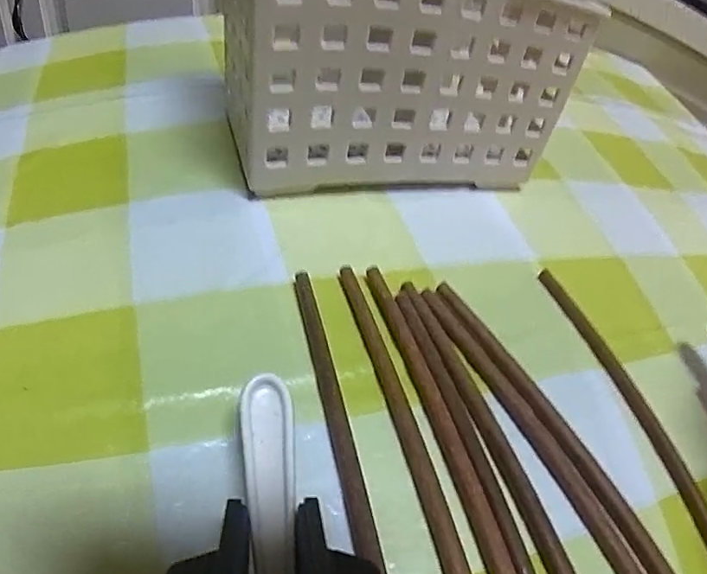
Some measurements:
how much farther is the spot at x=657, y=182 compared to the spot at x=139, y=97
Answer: Measured from the camera, the spot at x=657, y=182 sits behind the spot at x=139, y=97 by 47 mm.
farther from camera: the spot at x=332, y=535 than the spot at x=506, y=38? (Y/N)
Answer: N
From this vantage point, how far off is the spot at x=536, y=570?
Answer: In camera coordinates, the spot at x=536, y=570 has a depth of 143 mm.
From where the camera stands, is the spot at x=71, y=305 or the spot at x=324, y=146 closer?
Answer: Between the spot at x=71, y=305 and the spot at x=324, y=146, the lens is nearest to the spot at x=71, y=305.
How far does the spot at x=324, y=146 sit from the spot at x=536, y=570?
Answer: Going straight from the spot at x=536, y=570 to the spot at x=324, y=146 covers 174 mm.
